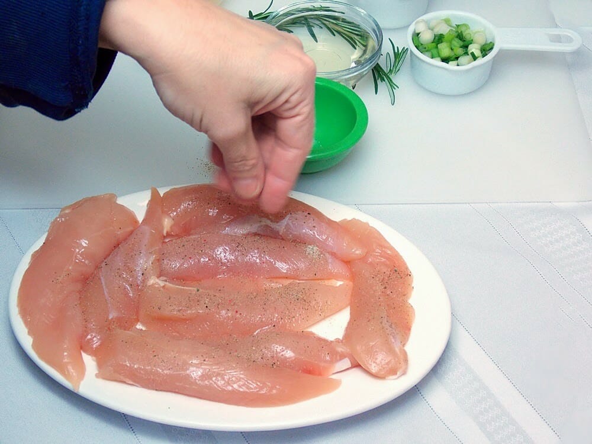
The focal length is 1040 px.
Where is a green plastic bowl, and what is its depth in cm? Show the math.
Position in the image: (334, 125)
Opposite edges: (322, 170), (344, 86)
Apparent size = √((344 - 322)² + (170 - 86)²) = 87 px
Real size ≈ 6.9 cm
Depth = focal length · real size / apparent size = 1040 · 6.9 / 87 = 82.5 cm
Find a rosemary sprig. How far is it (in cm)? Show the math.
Position in the image: (389, 70)
Opposite edges: (377, 93), (397, 46)
Apparent size = √((397 - 377)² + (93 - 46)²) = 51 px
Real size ≈ 4.4 cm
Depth = focal length · real size / apparent size = 1040 · 4.4 / 51 = 89.7 cm
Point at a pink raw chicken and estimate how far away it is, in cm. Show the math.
Position in the image: (203, 370)
Opposite edges: (96, 351), (336, 388)
Apparent size = √((336 - 96)² + (388 - 351)²) = 243 px
Real size ≈ 15.8 cm
Depth = focal length · real size / apparent size = 1040 · 15.8 / 243 = 67.6 cm
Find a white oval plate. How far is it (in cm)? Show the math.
Position in the image: (334, 326)
Opposite edges: (47, 373), (450, 329)
Apparent size = √((450 - 47)² + (373 - 329)²) = 405 px
Real size ≈ 26.4 cm
Depth = focal length · real size / apparent size = 1040 · 26.4 / 405 = 67.8 cm
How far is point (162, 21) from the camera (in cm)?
60.9
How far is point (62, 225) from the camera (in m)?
0.752
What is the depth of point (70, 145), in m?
0.846
